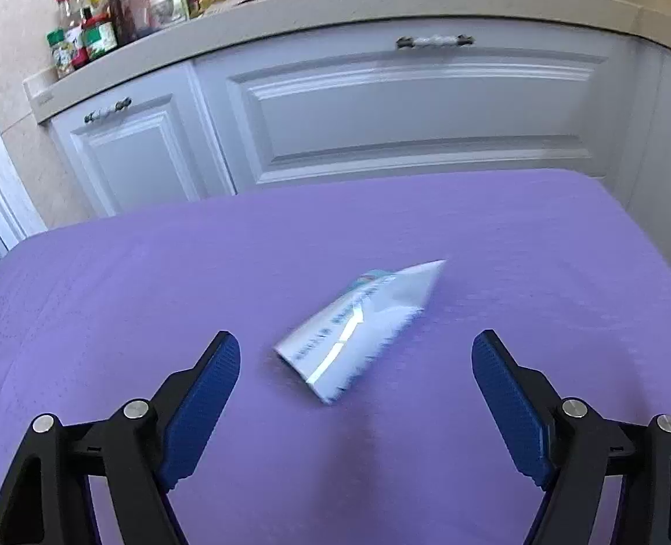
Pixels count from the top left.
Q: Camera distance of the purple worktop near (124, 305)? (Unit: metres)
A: It's roughly 0.244 m from the lens.
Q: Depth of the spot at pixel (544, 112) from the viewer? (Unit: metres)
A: It's about 0.505 m away.
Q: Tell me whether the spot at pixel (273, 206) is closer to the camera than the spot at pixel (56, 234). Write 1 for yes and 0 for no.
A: 1
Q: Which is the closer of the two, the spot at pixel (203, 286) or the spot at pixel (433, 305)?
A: The nearer one is the spot at pixel (433, 305).
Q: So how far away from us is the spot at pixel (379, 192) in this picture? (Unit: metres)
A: About 0.291 m from the camera.
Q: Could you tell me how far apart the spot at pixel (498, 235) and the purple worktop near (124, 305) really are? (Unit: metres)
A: They're about 0.283 m apart.
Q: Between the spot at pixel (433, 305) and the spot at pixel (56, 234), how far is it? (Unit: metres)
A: Close to 0.456 m.
